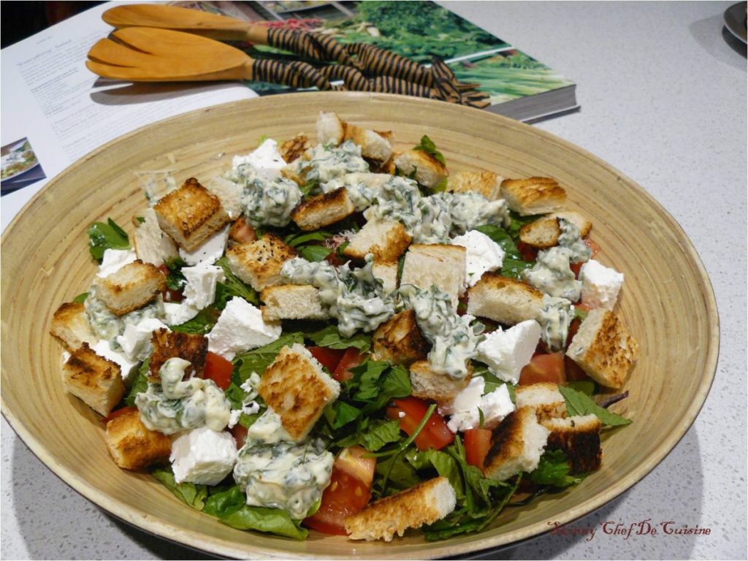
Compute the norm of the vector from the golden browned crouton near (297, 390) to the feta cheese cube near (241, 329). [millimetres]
49
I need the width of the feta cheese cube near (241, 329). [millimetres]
32
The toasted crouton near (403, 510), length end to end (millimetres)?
44
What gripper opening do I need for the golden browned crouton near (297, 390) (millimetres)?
32
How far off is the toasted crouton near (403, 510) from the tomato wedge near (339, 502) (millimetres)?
32
